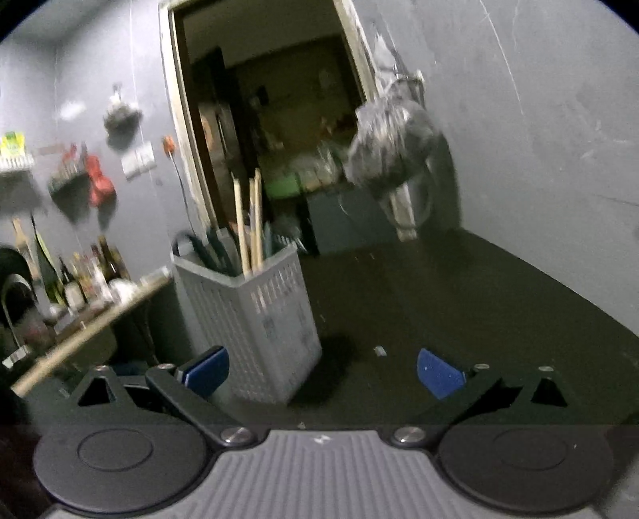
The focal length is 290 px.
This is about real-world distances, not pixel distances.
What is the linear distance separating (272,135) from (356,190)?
118.7cm

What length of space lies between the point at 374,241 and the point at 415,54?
873 mm

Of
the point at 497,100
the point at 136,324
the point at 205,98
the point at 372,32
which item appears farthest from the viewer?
the point at 205,98

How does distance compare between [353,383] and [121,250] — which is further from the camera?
[121,250]

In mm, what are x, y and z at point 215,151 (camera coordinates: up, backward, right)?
(812, -1723, -703)

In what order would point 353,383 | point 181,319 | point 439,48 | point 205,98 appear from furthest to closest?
1. point 205,98
2. point 181,319
3. point 439,48
4. point 353,383

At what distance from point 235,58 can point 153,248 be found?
67.95 inches

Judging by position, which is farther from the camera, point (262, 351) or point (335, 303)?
point (335, 303)

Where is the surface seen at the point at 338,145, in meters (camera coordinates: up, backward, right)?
(0.998, -2.116, 0.120)

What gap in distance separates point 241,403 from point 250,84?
245.3cm

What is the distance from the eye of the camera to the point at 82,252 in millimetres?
1110

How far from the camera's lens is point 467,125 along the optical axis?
552 mm

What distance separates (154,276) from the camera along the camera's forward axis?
1.14 metres

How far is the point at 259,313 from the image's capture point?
0.27 meters

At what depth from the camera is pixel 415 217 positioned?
99.9 cm

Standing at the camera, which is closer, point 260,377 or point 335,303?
point 260,377

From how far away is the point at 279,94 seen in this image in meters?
2.02

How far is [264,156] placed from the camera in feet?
7.12

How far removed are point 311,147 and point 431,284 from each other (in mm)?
1963

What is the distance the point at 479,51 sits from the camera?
361 millimetres

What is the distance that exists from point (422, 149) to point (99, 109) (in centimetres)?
137.5

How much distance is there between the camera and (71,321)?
2.204ft

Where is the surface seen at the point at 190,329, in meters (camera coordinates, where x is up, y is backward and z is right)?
(-0.234, -1.207, -0.589)
